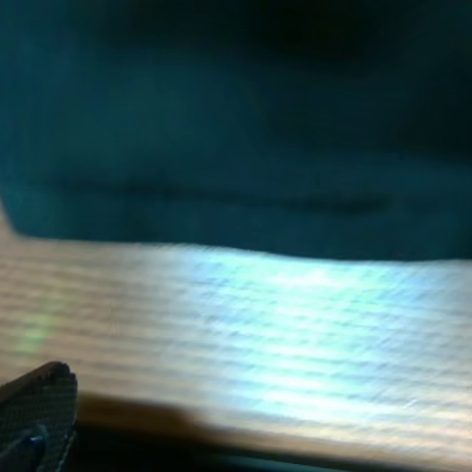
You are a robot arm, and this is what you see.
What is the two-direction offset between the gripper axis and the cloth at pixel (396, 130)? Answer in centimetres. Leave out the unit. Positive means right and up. 2.8, 5.1
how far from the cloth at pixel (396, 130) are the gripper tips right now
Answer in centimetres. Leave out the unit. 6.5
